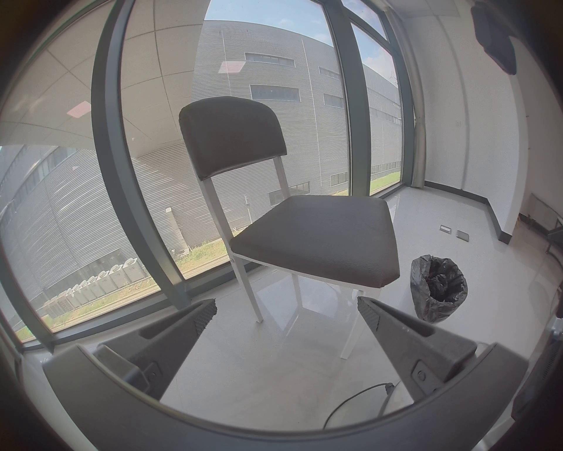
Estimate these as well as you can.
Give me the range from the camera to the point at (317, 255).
258 mm
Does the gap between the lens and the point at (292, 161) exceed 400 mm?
Yes
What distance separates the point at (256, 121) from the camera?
403 mm
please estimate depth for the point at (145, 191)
524 mm
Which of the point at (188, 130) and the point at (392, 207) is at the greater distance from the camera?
The point at (392, 207)
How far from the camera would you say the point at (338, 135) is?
1035 mm
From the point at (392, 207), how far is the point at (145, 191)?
1939 mm
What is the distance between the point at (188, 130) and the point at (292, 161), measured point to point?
731 mm
